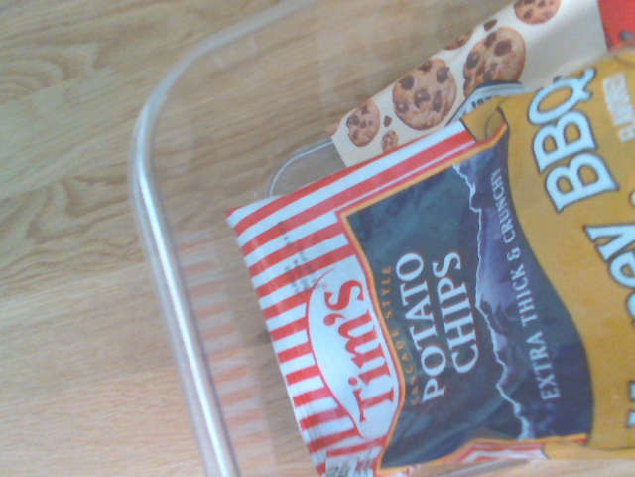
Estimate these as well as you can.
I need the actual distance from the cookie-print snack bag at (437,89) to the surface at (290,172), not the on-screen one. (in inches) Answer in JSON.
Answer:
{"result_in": 3.0}
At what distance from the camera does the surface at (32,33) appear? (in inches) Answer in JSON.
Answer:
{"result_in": 12.4}
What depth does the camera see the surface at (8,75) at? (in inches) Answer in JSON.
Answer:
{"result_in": 12.5}
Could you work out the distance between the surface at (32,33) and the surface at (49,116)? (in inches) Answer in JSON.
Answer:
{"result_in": 1.9}
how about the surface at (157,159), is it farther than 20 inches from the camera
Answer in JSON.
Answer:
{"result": false}
